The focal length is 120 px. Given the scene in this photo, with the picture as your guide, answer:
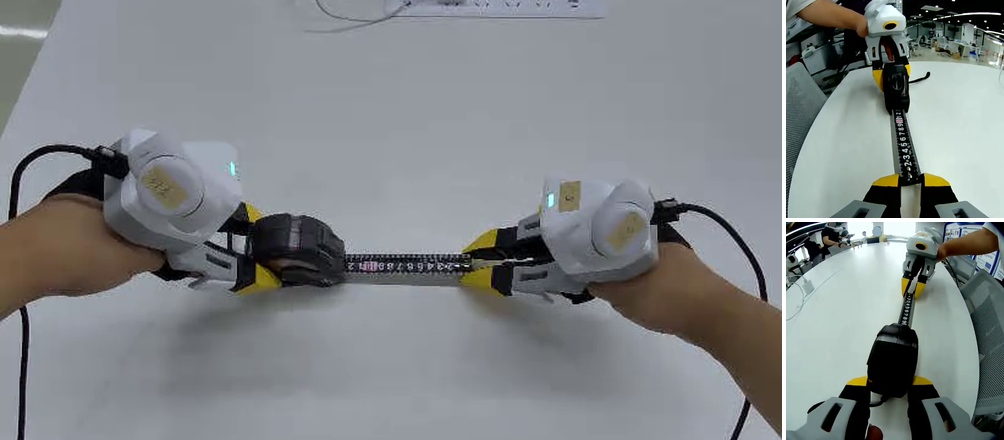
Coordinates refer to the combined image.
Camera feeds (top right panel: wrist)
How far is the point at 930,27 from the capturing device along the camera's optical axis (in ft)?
14.32

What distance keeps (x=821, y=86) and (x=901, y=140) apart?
1.62 m

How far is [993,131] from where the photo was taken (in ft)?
0.50

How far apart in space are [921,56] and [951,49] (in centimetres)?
129.3

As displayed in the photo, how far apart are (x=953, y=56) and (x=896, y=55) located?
4.11m

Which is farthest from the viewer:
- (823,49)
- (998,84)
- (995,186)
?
(823,49)

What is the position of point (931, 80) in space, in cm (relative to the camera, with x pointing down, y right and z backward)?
(-8.8, 10.7, -33.2)

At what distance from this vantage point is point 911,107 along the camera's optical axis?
232 mm

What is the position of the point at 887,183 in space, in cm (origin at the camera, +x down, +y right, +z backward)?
(5.8, -0.8, -7.8)

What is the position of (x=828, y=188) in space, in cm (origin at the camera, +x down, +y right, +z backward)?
(10.1, -9.3, -11.0)

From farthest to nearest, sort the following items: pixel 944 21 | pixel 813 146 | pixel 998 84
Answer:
pixel 944 21
pixel 998 84
pixel 813 146

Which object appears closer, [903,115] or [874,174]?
[874,174]

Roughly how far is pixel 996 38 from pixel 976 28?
1.04 meters

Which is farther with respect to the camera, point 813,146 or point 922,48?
point 922,48

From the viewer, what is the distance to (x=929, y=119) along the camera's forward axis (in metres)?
0.20

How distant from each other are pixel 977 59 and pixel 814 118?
15.498 feet

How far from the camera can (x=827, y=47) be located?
96.0 centimetres

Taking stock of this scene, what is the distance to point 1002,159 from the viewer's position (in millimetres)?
108

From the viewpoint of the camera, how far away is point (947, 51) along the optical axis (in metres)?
3.72

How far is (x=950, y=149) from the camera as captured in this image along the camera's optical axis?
0.14 metres

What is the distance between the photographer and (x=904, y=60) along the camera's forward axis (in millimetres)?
252

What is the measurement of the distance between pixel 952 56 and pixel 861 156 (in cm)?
429.3

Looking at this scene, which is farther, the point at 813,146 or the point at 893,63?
the point at 893,63
